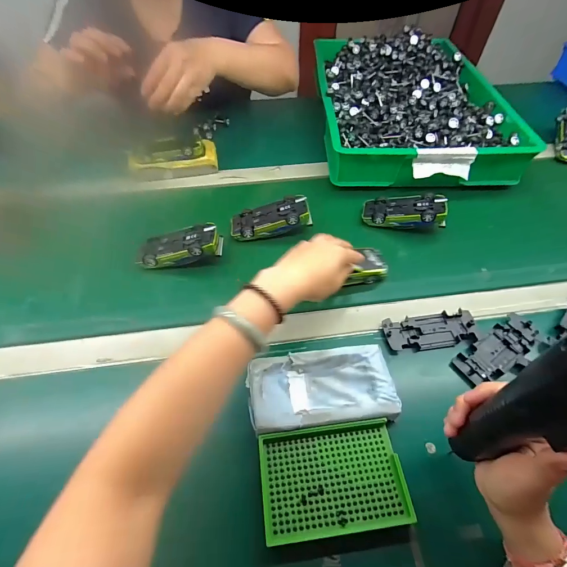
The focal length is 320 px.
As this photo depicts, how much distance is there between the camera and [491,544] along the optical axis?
11.57 inches

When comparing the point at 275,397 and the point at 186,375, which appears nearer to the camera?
the point at 186,375

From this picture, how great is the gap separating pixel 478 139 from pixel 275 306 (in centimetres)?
53.0

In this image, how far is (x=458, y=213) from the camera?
594 mm

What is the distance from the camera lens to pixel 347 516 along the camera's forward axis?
299 mm

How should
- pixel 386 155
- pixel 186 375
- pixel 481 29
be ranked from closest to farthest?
pixel 186 375, pixel 386 155, pixel 481 29

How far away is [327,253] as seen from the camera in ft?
1.19

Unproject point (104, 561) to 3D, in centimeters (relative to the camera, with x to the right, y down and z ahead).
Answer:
(-10.2, 15.9, 18.2)

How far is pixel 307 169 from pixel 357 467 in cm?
52.0

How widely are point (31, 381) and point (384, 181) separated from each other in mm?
815

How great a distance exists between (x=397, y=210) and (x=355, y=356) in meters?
0.28

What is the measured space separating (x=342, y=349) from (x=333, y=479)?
0.13m

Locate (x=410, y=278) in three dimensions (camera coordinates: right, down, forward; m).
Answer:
(0.198, -0.008, 0.497)

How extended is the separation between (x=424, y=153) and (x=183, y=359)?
20.70 inches

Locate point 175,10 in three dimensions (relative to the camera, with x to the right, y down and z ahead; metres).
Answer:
(-0.224, -0.568, 0.663)

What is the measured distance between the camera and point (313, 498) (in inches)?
12.14

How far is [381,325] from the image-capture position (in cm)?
42.4

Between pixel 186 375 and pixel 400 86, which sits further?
pixel 400 86

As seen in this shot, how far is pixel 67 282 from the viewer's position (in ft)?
1.64

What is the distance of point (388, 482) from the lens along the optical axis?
1.035ft

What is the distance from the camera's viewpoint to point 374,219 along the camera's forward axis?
53.7 centimetres

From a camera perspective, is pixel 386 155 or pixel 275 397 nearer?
pixel 275 397

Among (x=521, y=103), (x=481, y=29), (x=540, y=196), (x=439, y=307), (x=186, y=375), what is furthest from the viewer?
(x=481, y=29)
